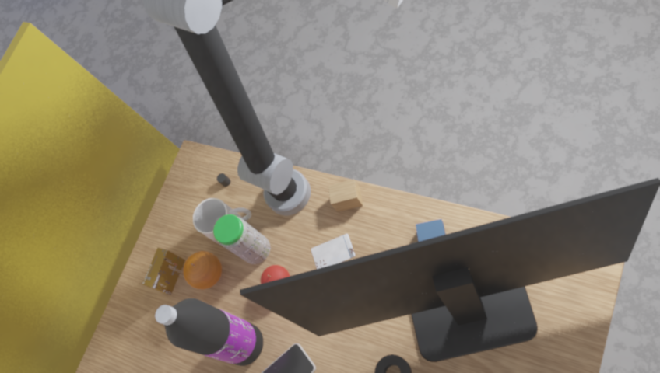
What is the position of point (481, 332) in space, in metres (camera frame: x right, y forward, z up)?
(0.279, 1.141, -0.270)

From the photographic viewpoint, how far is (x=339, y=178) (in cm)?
136.7

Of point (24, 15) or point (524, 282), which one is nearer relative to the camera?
point (524, 282)

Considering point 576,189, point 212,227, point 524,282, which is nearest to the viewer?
point 524,282

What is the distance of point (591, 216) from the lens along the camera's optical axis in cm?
81.7

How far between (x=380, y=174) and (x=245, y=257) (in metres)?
0.905

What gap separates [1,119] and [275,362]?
712mm

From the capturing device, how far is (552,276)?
1058 mm

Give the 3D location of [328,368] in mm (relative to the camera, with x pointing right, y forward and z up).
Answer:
(-4, 1212, -357)

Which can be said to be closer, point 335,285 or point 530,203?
point 335,285

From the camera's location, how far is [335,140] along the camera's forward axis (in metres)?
2.217

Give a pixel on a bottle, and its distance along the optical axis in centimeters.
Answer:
(211,332), 107.6 centimeters

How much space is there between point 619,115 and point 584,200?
132.7 cm

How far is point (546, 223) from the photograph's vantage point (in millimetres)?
812

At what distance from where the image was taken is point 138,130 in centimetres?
152.8

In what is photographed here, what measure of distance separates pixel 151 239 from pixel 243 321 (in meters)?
0.367

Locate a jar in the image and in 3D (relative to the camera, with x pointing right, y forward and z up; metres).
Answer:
(241, 238), at (-0.176, 1.231, -0.104)

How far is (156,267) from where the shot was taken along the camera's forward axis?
1.332 m

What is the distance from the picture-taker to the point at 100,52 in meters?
2.770
